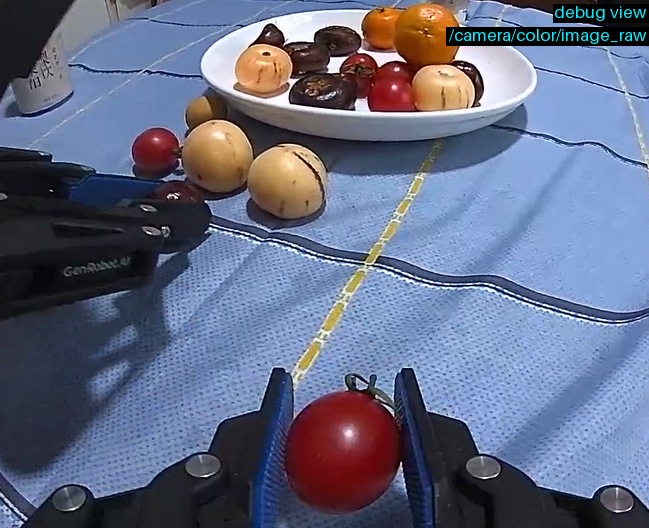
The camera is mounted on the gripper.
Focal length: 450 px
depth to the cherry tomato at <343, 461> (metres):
0.097
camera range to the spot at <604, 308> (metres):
0.174
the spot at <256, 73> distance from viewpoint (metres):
0.297
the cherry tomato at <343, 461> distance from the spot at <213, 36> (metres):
0.513
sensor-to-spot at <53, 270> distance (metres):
0.108
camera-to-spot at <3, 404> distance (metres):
0.148
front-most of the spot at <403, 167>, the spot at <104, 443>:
spot at <104, 443>
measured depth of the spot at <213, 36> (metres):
0.476
